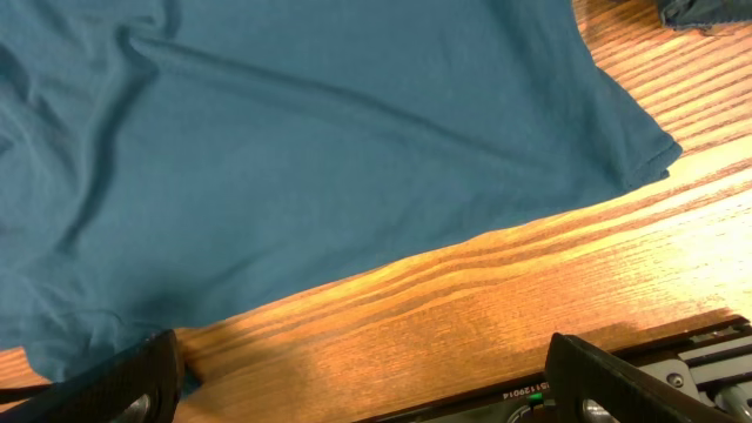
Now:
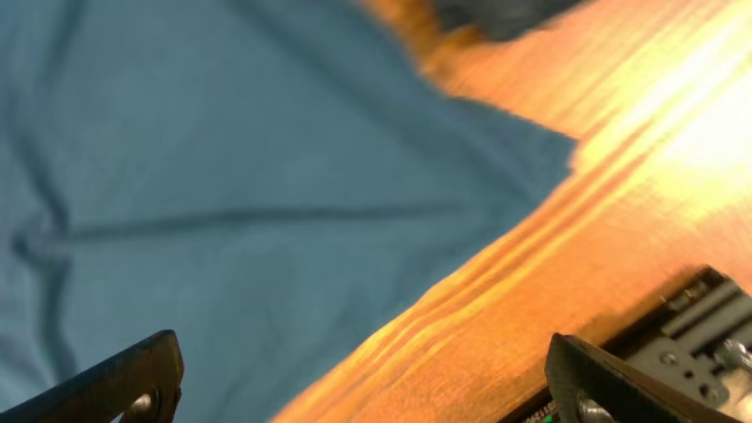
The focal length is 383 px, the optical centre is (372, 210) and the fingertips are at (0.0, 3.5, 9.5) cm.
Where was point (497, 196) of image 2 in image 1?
[590, 171]
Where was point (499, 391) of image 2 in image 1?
[496, 359]
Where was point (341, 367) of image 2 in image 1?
[360, 278]
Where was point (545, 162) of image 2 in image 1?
[650, 157]
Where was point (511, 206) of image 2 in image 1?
[597, 184]
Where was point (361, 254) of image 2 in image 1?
[434, 176]
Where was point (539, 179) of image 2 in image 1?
[639, 169]
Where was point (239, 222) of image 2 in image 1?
[325, 103]
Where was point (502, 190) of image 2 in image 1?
[597, 167]
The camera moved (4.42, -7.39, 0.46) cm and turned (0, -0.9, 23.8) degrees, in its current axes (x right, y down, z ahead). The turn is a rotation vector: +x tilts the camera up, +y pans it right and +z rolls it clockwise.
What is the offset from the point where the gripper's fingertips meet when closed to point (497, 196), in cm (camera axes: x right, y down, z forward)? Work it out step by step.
Match in image 1: (590, 171)
Lens distortion: small
Corrected for the turn = (590, 171) rotated by (0, 0.9, -23.8) degrees = (563, 84)
Shift in y = 84 − 196 = -112 px
Pixels from centre = 84 − 210 = -126 px
Depth = (focal length × move down − pixels from centre × move ahead) ÷ shift = (383 × (-7.39) − (-126) × 0.46) ÷ (-112) = (-2830.37 − (-57.96)) ÷ (-112) = -2772.41 ÷ (-112) = 24.8 cm
Right of the camera = (x − centre x) × depth ÷ focal length = (497 − 372) × 24.8 ÷ 383 = 8.1 cm
Down from the camera = (y − centre y) × depth ÷ focal length = (196 − 210) × 24.8 ÷ 383 = -0.9 cm
Offset = (right, down, depth) − fingertips = (8.1, -0.9, 24.8) − (0.0, 3.5, 9.5) = (8.1, -4.4, 15.3) cm
Between the fingers? no
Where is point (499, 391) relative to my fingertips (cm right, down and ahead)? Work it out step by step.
Match in image 1: (496, 359)
Lens distortion: small
Corrected for the turn = (496, 359) rotated by (0, 0.9, -23.8) degrees = (553, 296)
Shift in y = 296 − 391 = -95 px
Pixels from centre = 296 − 210 = 86 px
Depth = (focal length × move down − pixels from centre × move ahead) ÷ shift = (383 × (-7.39) − 86 × 0.46) ÷ (-95) = (-2830.37 − 39.56) ÷ (-95) = -2869.93 ÷ (-95) = 30.2 cm
Right of the camera ≈ 10.2 cm
Down from the camera ≈ 14.5 cm
Offset = (right, down, depth) − fingertips = (10.2, 14.5, 30.2) − (0.0, 3.5, 9.5) = (10.2, 11.0, 20.7) cm
Between the fingers? no
